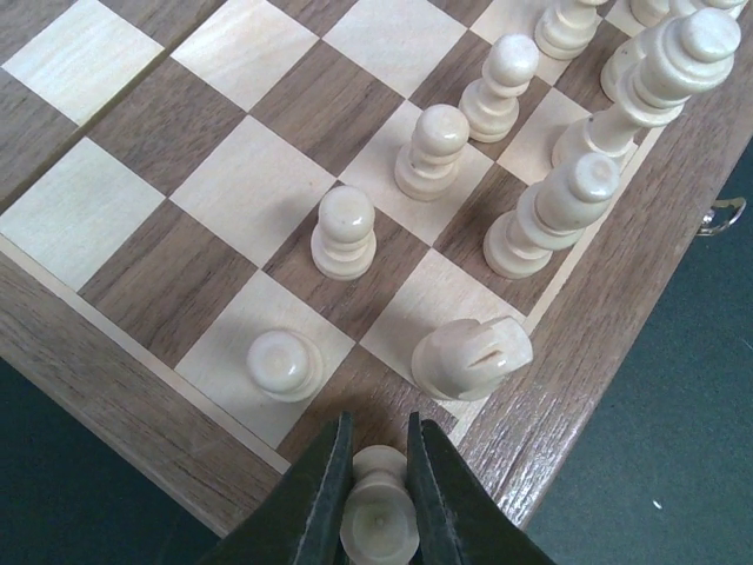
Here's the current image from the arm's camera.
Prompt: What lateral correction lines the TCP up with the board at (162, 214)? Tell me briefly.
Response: From here, 0.054 metres to the left.

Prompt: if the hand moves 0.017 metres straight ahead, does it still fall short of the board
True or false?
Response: true

